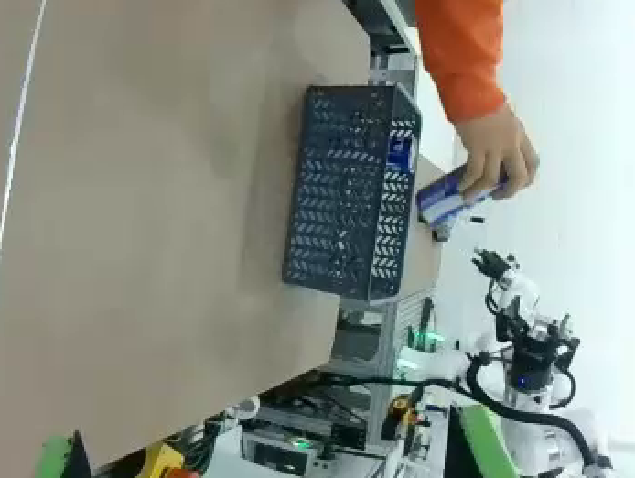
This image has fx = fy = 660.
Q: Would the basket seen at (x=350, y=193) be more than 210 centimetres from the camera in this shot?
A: No
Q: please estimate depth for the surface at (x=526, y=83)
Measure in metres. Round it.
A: 4.53
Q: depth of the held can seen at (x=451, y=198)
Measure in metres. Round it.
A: 0.76
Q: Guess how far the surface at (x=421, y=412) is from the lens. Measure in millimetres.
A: 3085
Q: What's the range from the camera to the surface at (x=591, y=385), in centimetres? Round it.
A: 427
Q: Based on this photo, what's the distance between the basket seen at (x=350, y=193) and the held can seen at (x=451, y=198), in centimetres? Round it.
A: 15
